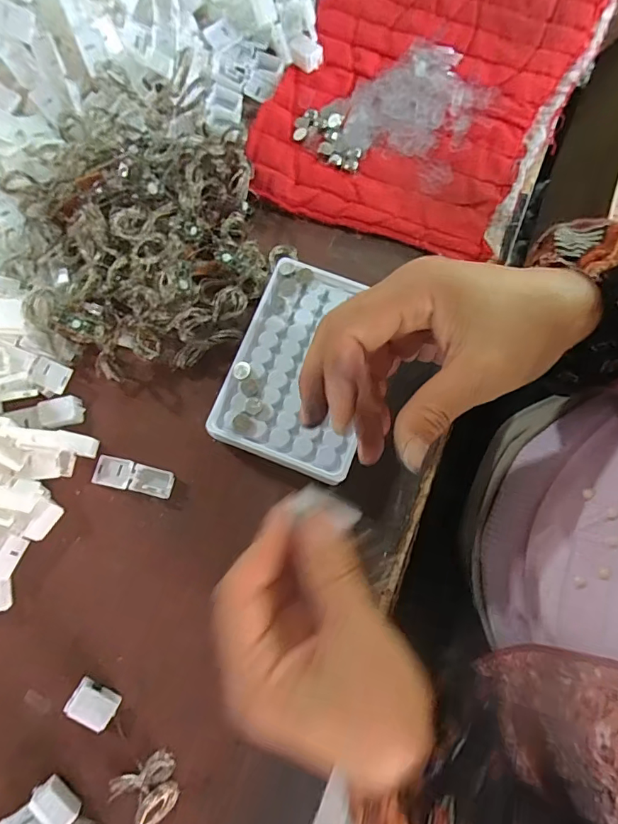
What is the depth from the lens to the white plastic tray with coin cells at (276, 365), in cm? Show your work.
Opposite edges: (346, 278), (273, 463)
True size across the view ≈ 13.1 cm
Size in pixels = √((346 - 273)² + (463 - 278)²) = 199 px
Focal length ≈ 480 px
Distance = focal length × true size / size in pixels = 480 × 13.1 / 199 = 31.6 cm
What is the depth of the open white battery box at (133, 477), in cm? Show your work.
Opposite edges: (95, 468), (173, 486)
True size across the view ≈ 5.5 cm
Size in pixels = √((173 - 95)² + (486 - 468)²) = 80 px
Distance = focal length × true size / size in pixels = 480 × 5.5 / 80 = 33.0 cm
